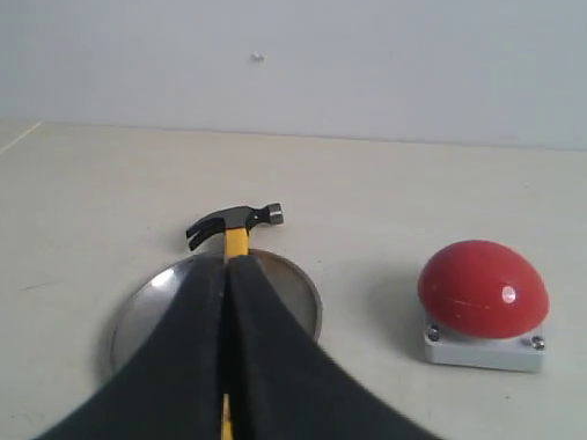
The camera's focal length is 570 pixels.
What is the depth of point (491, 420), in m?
0.39
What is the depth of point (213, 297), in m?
0.10
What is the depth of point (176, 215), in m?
0.70
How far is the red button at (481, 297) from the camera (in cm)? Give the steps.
Physical size ≈ 7.2 cm
Edges: (464, 333), (506, 248)
Size in the image = √((506 - 464)² + (333 - 248)²) = 95 px
Depth = focal length × physical size / size in the image = 570 × 7.2 / 95 = 43.2 cm
